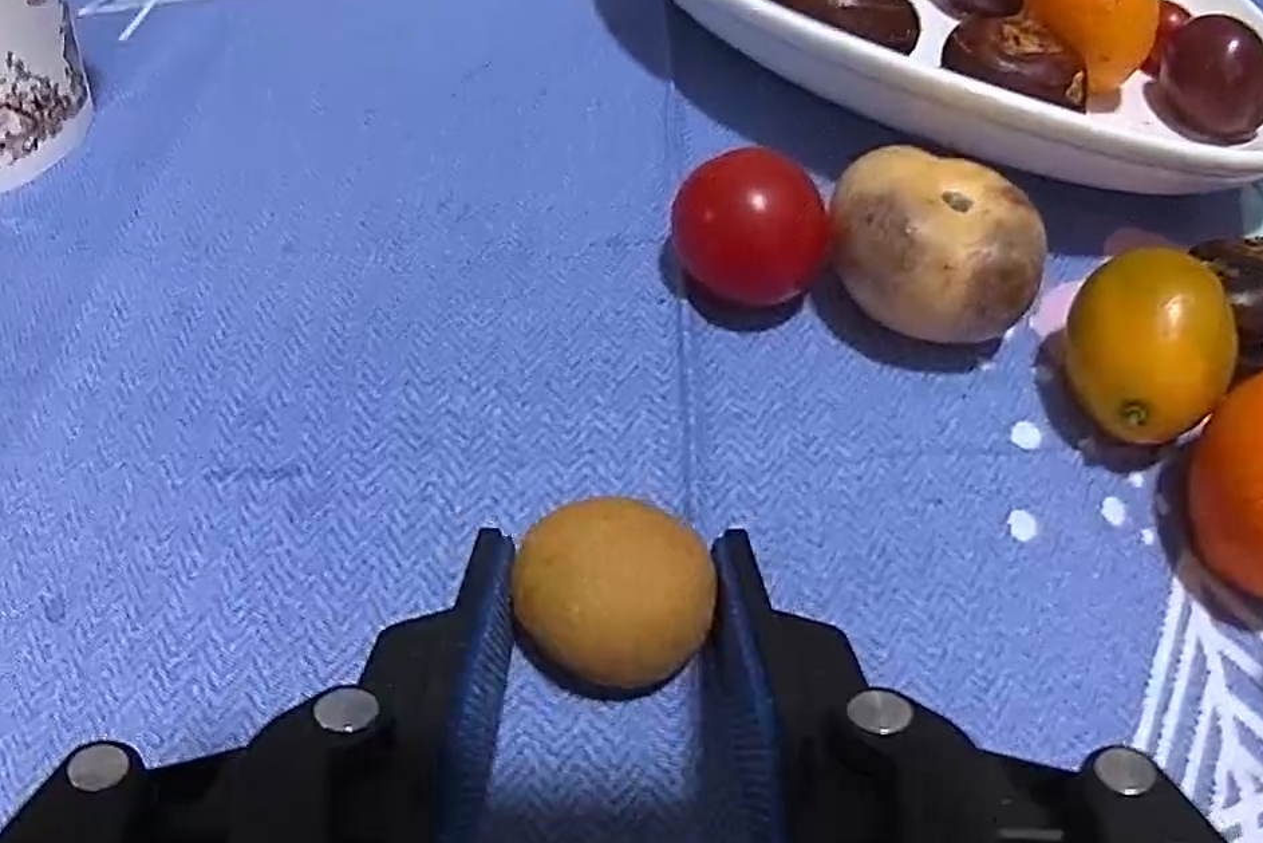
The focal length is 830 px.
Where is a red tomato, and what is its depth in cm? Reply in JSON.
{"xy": [750, 227], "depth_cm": 14.7}
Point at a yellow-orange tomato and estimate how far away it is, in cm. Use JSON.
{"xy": [1148, 345], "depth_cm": 12.5}
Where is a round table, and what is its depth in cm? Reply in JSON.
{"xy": [221, 345], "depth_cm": 15.6}
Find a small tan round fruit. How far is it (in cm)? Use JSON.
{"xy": [616, 593], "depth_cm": 10.6}
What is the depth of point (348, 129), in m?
0.203
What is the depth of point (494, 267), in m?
0.171
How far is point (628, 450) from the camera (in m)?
0.143
